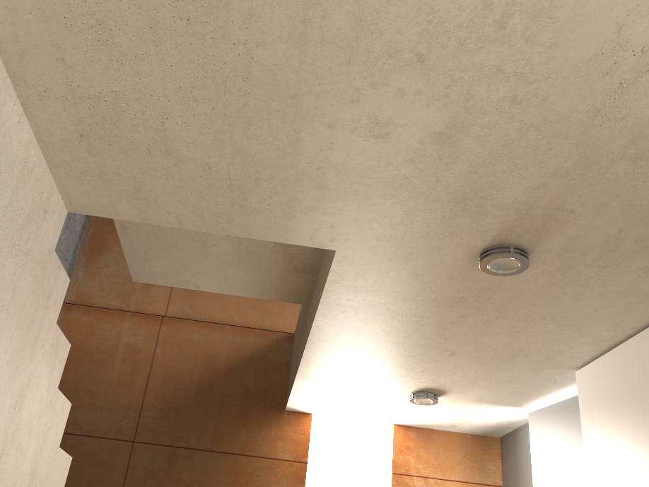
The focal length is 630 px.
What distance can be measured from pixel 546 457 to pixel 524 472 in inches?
22.9

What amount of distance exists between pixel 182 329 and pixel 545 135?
359 centimetres

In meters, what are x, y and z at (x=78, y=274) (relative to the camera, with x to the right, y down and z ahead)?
(-1.95, 0.25, 4.93)

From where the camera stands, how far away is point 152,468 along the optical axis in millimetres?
4238

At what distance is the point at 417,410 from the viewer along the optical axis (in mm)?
4212

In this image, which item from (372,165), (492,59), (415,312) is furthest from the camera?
(415,312)

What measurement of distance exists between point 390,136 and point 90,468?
350 cm

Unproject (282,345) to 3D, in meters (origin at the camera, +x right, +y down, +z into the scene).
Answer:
(-0.32, 0.77, 4.77)

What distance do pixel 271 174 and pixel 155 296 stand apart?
3.24 meters

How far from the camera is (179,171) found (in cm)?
200

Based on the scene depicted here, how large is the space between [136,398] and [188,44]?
348 centimetres

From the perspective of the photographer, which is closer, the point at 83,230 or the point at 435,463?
the point at 435,463

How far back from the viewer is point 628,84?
1.51 meters

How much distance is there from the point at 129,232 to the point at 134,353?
1.84 m

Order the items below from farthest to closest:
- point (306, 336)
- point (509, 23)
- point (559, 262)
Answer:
1. point (306, 336)
2. point (559, 262)
3. point (509, 23)

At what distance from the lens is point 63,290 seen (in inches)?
93.2

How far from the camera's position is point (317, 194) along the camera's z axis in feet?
6.69

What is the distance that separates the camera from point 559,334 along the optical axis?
2.87 m

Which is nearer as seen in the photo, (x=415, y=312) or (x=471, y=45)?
(x=471, y=45)

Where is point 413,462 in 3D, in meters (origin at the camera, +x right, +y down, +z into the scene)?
(0.64, 1.56, 4.49)

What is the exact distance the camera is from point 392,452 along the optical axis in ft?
14.8

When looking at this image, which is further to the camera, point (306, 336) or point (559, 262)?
point (306, 336)

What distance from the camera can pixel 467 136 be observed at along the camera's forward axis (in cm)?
172
